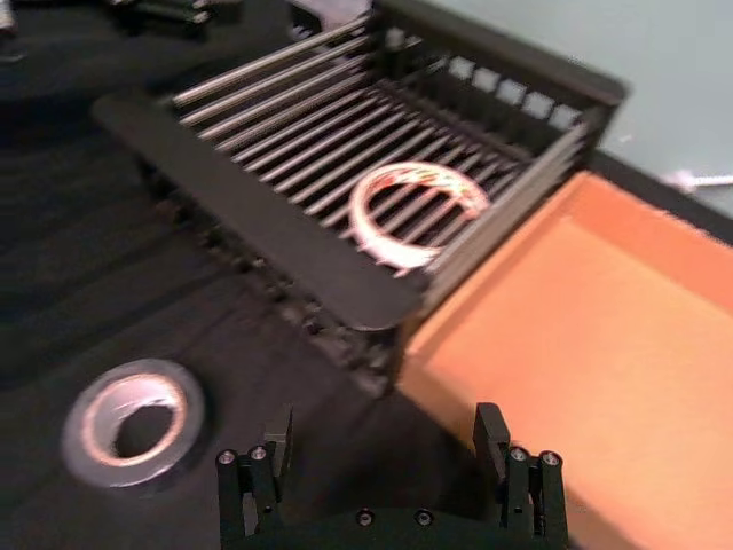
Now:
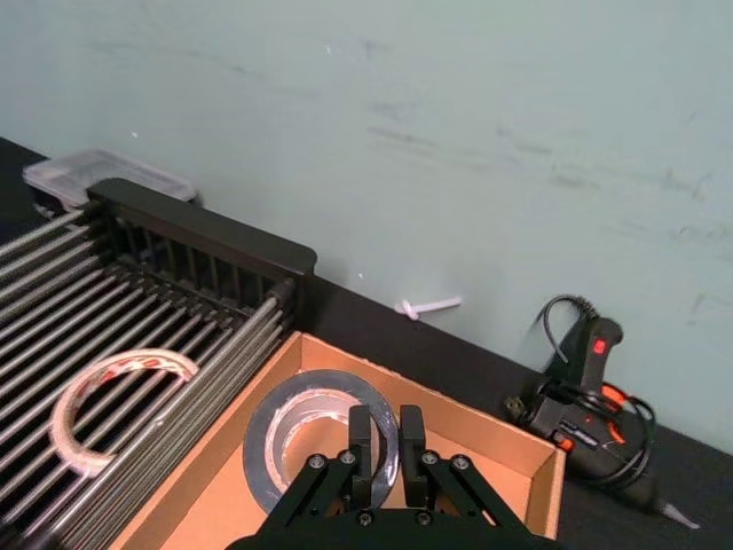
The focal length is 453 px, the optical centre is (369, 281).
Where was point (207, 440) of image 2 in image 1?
[509, 249]
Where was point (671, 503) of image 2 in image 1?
out of view
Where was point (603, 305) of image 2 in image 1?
out of view
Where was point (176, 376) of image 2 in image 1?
[448, 195]
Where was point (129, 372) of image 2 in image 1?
[405, 184]
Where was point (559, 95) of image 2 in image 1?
out of view
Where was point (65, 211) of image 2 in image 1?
[323, 30]
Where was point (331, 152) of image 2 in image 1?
out of view
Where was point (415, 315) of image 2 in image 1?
[691, 188]
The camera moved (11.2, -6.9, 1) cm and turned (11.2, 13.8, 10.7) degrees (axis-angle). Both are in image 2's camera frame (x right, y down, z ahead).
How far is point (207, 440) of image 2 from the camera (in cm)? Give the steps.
Same point in image 1: (509, 249)
Lens distortion: small
Without the rotation = (509, 249) rotated by (-11.2, -13.8, -10.7) degrees = (396, 323)
Parallax in x = 396 - 207 = 189 px
Pixels from centre = 396 - 369 = 27 px
Depth = (focal length · move right - pixels from centre · move ahead) / parallax = (453 · 11.2 - 27 · 1) / 189 = (5073.6 - 27) / 189 = 5046.6 / 189 = 26.7 cm
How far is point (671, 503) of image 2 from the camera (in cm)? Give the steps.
Same point in image 1: out of view, so can't triangulate
Estimated depth ≈ 30.6 cm
